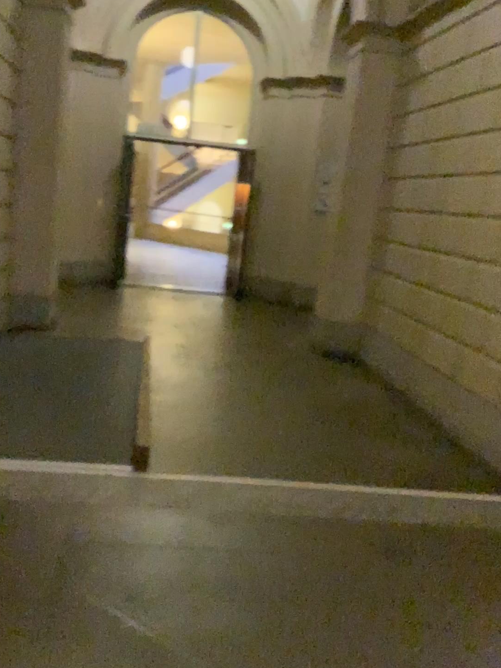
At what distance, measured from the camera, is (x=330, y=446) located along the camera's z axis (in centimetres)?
458

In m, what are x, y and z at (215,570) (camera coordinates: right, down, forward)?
(-0.10, 0.67, 2.11)

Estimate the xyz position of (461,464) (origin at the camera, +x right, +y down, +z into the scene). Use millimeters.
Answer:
(1259, 777, 4485)

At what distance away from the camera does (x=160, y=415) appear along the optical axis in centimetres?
468

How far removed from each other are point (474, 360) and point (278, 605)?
3.18m

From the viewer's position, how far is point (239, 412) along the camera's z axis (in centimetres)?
499

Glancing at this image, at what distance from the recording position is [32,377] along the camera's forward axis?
14.0 ft

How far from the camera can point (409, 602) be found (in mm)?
2071

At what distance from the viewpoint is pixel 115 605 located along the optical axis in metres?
1.87

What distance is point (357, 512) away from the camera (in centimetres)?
264

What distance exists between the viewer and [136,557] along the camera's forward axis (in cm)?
213

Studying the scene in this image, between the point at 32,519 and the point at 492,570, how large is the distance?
1.43 metres

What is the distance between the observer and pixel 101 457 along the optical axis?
3.04m

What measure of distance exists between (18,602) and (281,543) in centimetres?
83

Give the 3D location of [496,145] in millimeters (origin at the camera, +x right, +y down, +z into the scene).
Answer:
(1532, -1175, 4682)
